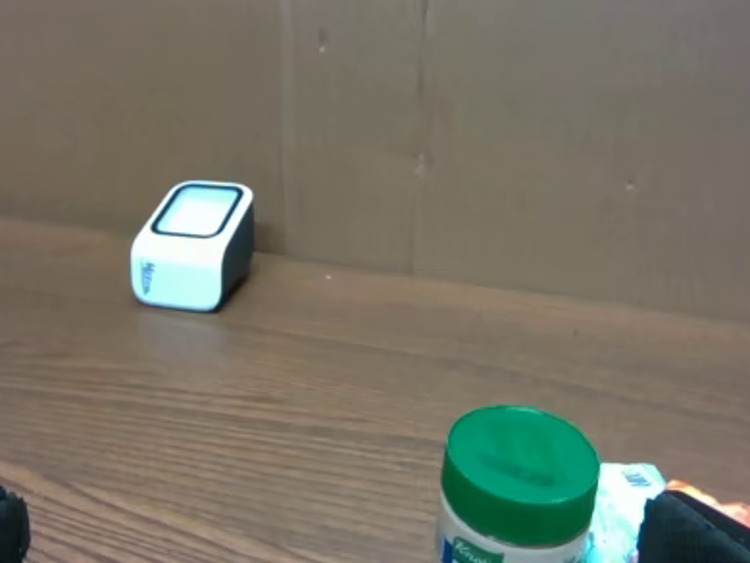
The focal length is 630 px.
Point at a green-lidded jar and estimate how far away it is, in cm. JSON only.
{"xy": [520, 469], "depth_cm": 25.8}
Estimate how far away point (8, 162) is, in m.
0.818
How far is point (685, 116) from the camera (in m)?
0.510
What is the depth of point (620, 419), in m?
0.425
